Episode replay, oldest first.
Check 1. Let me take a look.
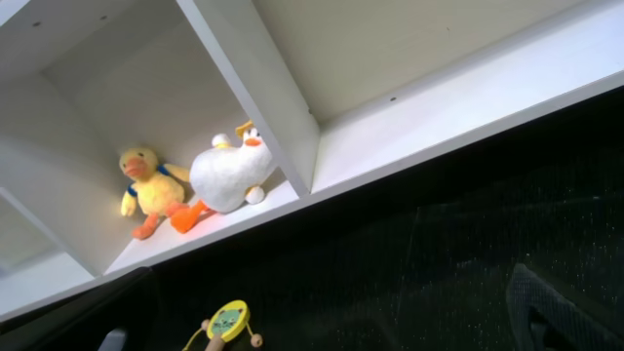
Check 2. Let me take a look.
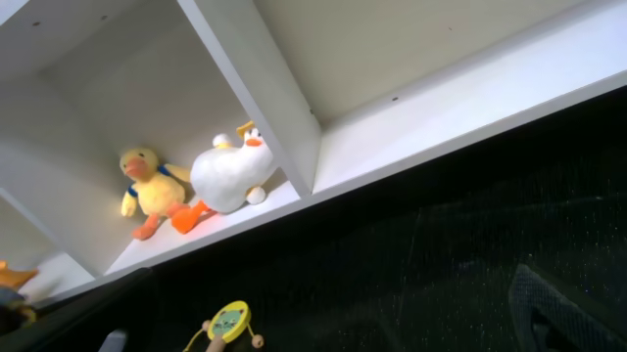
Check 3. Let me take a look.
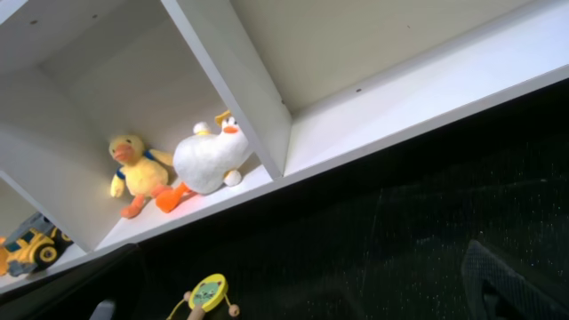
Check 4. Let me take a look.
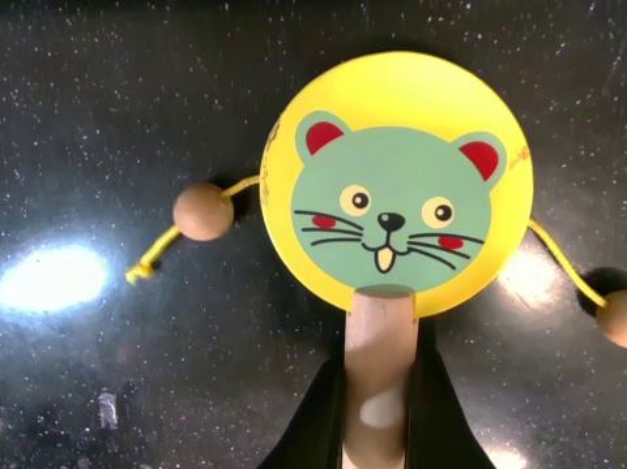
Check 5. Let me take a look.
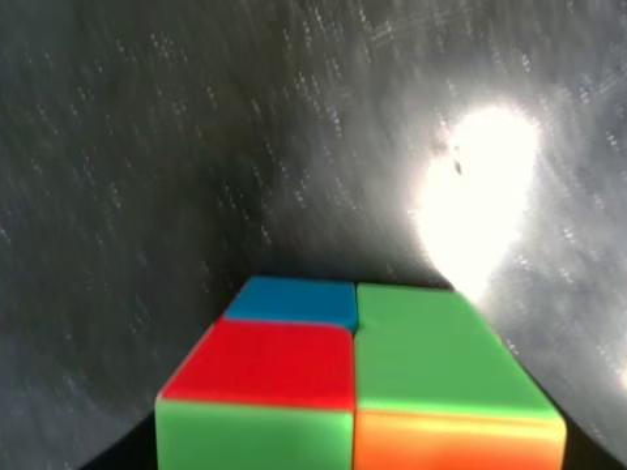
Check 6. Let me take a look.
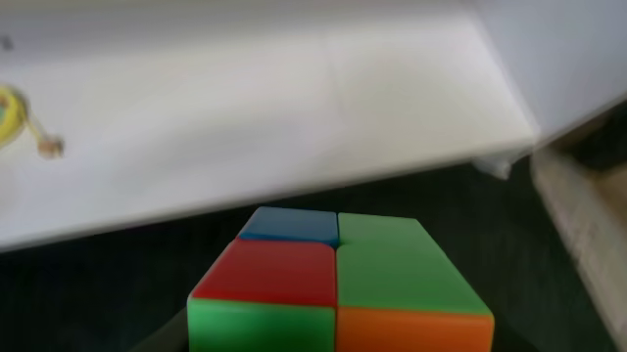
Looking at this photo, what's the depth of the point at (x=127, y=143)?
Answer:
Roughly 0.240 metres.
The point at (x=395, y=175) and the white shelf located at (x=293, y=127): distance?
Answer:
Best guess: 0.144 metres.
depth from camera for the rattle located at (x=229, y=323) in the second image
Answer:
Estimated at 0.352 metres.
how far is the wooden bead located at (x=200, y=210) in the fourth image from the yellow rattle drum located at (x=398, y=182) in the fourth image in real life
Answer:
Around 0.042 metres.
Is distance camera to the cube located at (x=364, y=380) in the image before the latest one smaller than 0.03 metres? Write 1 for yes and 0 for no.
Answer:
0
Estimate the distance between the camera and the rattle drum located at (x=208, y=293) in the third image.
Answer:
Roughly 0.352 metres.
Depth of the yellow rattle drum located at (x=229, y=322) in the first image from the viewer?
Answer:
Depth: 0.351 metres.
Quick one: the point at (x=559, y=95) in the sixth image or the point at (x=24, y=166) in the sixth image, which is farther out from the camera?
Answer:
The more distant is the point at (x=559, y=95) in the sixth image.
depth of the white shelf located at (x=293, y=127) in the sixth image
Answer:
Close to 0.262 metres.
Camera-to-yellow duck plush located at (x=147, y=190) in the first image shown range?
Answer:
Around 0.470 metres.
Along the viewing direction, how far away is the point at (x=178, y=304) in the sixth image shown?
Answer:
I'd say 0.283 metres.
